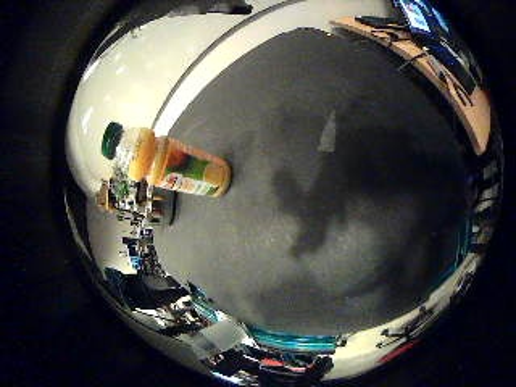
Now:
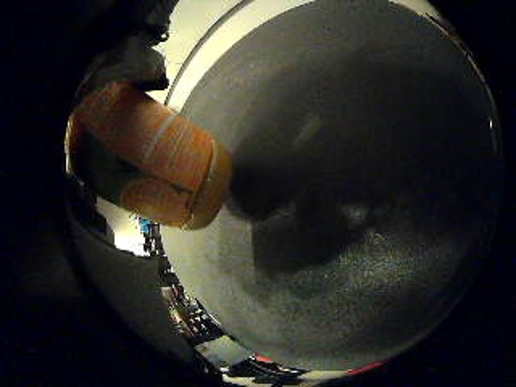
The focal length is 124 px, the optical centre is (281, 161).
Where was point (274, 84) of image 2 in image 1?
[216, 143]
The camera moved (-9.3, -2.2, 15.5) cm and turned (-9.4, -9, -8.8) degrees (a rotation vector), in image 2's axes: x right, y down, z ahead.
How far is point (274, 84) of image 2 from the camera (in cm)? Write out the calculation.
Match in image 1: (216, 143)
Lens distortion: too large to triangulate
Depth ≈ 12.8 cm
